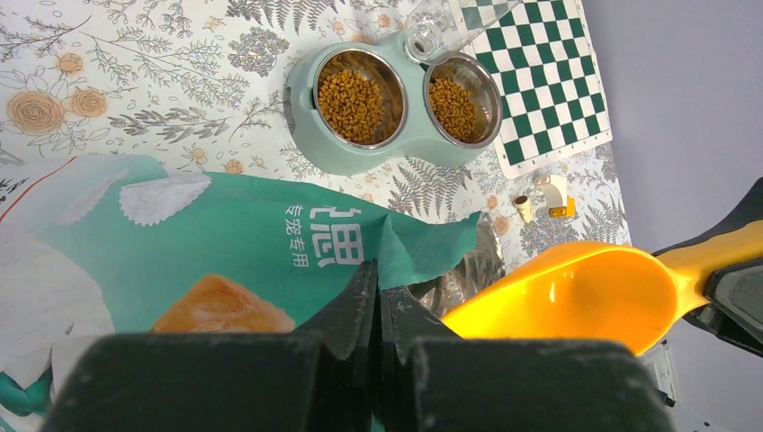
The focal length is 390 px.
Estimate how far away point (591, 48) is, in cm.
75.1
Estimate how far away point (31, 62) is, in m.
0.35
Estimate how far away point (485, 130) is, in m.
0.55
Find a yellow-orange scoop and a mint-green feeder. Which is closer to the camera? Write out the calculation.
Yellow-orange scoop: pixel (595, 292), depth ≈ 18.4 cm
Mint-green feeder: pixel (408, 134), depth ≈ 47.4 cm
Comparison: 18.4 < 47.4
Closer: yellow-orange scoop
